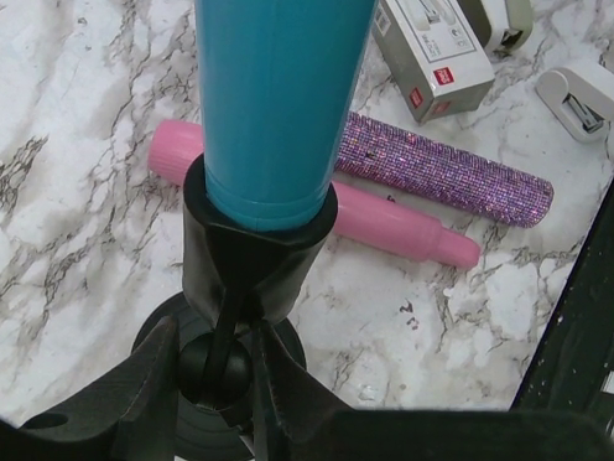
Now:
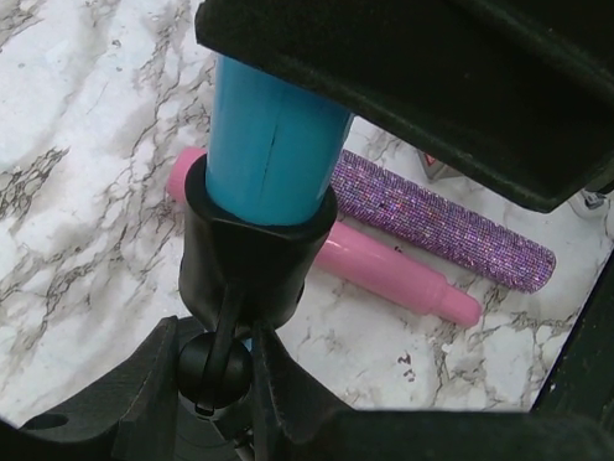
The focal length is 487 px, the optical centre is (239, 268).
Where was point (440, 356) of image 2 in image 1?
[442, 301]
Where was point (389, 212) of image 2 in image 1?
[376, 161]
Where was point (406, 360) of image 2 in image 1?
[408, 308]
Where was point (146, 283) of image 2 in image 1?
[140, 261]
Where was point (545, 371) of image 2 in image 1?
[551, 304]
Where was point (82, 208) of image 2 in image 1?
[68, 195]
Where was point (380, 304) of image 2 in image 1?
[377, 255]
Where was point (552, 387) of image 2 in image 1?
[560, 319]
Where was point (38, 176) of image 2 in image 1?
[21, 168]
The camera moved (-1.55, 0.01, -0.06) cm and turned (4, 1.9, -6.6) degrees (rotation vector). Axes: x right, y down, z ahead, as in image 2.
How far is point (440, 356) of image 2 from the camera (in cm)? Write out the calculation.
In image 1: (442, 301)
Lens distortion: small
With the camera's turn undone = (442, 301) rotated by (-4, -1.9, 6.6) degrees = (418, 357)
Parallax in x = 418 - 440 = -22 px
Pixels from centre = 418 - 239 = 179 px
Depth = (focal length · move right - pixels from centre · move ahead) / parallax = (487 · (-1.55) - 179 · (-0.06)) / (-22) = (-754.85 - (-10.74)) / (-22) = -744.11 / (-22) = 33.8 cm
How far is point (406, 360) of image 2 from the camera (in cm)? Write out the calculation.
In image 1: (408, 308)
Lens distortion: small
With the camera's turn undone = (408, 308) rotated by (-4, -1.9, 6.6) degrees = (384, 360)
Parallax in x = 384 - 406 = -22 px
Pixels from centre = 384 - 239 = 145 px
Depth = (focal length · move right - pixels from centre · move ahead) / parallax = (487 · (-1.55) - 145 · (-0.06)) / (-22) = (-754.85 - (-8.7)) / (-22) = -746.15 / (-22) = 33.9 cm
